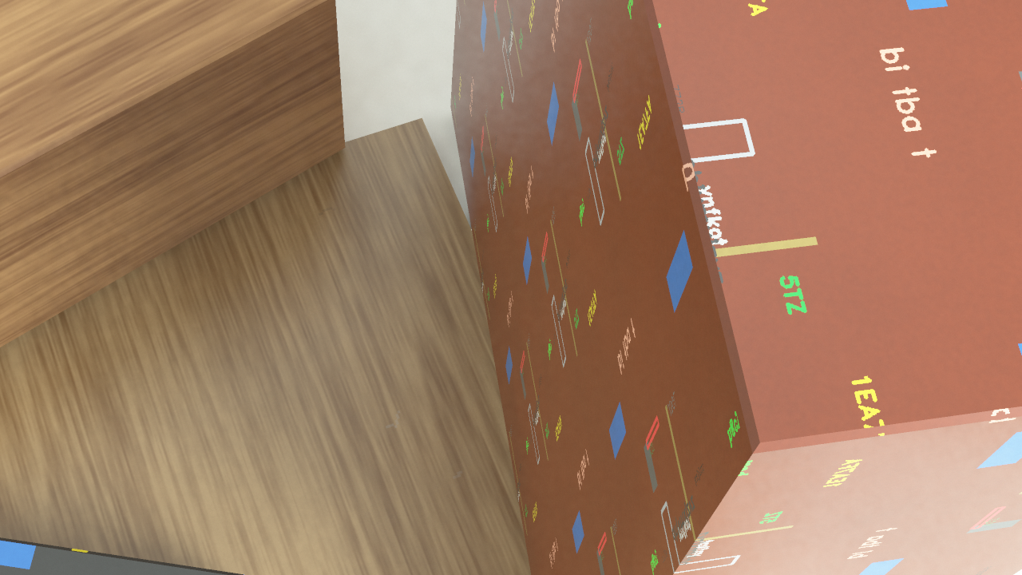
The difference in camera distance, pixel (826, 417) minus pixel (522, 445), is -184 millimeters.
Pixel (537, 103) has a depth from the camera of 260 millimeters.
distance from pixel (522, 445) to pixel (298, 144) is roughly 99 millimeters
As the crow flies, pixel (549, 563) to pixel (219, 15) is 138 millimeters.
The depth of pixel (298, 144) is 379 millimeters.
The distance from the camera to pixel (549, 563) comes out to 318 millimeters.
